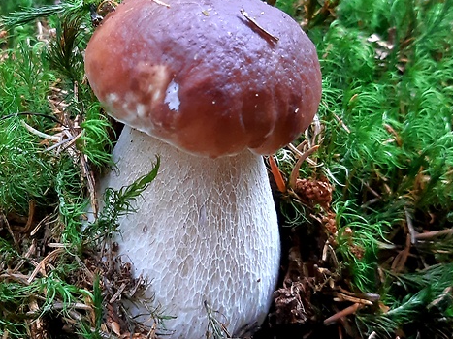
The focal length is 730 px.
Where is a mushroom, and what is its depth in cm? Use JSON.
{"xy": [202, 145], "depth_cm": 23.5}
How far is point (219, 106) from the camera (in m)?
0.232
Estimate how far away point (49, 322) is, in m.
0.256
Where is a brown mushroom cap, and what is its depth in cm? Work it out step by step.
Pixel: (206, 70)
Endpoints: (89, 45), (320, 95)
Size in the image = √((320 − 89)² + (95 − 45)²) = 236 px
Actual size ≈ 7.7 cm
Distance from the camera = focal length × actual size / size in the image = 730 × 7.7 / 236 = 23.8 cm
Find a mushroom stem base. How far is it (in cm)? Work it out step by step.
Pixel: (199, 237)
Endpoints: (160, 140), (234, 334)
Size in the image = √((234 − 160)² + (334 − 140)²) = 208 px
Actual size ≈ 7.5 cm
Distance from the camera = focal length × actual size / size in the image = 730 × 7.5 / 208 = 26.3 cm
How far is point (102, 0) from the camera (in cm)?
28.2
